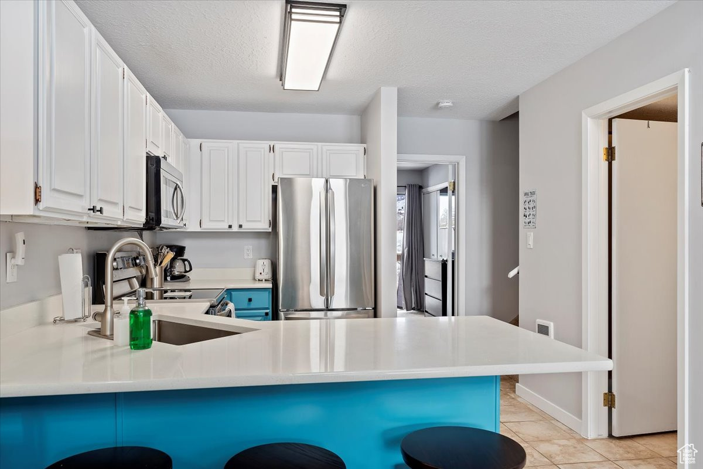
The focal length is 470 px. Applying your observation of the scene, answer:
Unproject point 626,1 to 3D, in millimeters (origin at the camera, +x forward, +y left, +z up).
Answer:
(2336, -1357, 1149)

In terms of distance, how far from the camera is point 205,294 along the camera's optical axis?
3.30m

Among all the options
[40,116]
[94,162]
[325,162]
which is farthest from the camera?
[325,162]

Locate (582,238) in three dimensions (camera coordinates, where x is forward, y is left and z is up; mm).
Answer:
(3029, -1478, -24)

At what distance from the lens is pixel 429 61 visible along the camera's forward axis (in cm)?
313

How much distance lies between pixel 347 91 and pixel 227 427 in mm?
2883

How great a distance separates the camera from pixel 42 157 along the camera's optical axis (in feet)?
4.84

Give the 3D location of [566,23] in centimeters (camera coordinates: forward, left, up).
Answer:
(258, -117, 115)

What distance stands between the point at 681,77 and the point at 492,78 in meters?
1.37

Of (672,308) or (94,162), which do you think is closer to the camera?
(94,162)

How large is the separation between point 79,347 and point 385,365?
3.46 feet

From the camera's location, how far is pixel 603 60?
2.88 meters

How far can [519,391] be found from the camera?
12.6 feet

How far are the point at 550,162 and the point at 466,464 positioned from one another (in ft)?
8.79

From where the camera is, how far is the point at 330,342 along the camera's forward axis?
1.65m

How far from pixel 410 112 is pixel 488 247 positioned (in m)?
1.55

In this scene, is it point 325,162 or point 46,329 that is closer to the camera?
point 46,329

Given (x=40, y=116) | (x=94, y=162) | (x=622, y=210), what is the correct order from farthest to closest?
(x=622, y=210) > (x=94, y=162) > (x=40, y=116)

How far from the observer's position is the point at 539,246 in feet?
11.6

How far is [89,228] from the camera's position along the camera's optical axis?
9.13 feet

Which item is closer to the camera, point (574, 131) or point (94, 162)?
point (94, 162)

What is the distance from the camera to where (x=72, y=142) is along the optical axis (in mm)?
1687

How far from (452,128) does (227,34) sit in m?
2.66
